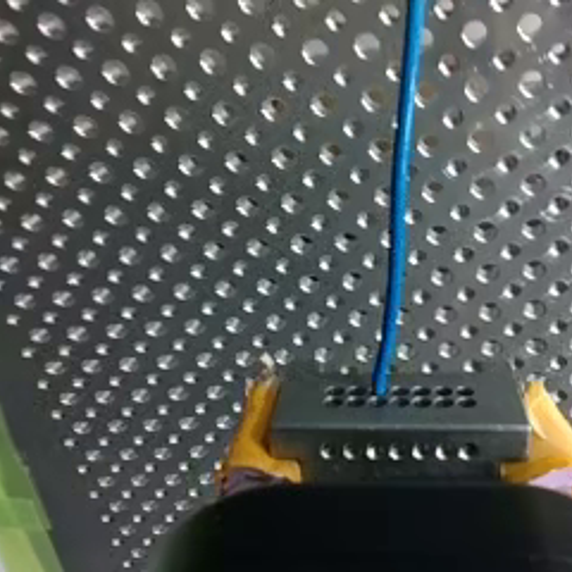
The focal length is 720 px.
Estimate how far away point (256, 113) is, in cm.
28.6
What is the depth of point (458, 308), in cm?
32.5
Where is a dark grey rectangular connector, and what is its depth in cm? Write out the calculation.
Location: (432, 432)
Edge pixels: (272, 423), (527, 423)
Span in pixels = 527 - 272 = 255 px
Real span ≈ 4.0 cm
Depth = focal length * real span / span in pixels = 720 * 4.0 / 255 = 11.3 cm
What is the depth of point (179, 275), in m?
0.329
